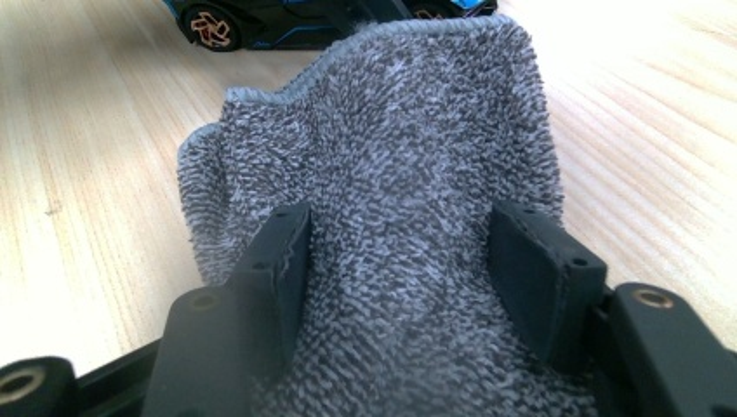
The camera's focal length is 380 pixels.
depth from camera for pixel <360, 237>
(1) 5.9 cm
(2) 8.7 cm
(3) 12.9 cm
(2)
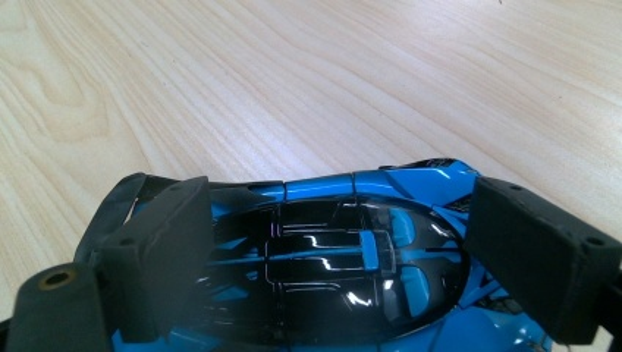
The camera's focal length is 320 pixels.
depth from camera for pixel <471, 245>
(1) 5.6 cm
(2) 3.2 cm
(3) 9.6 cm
(3)
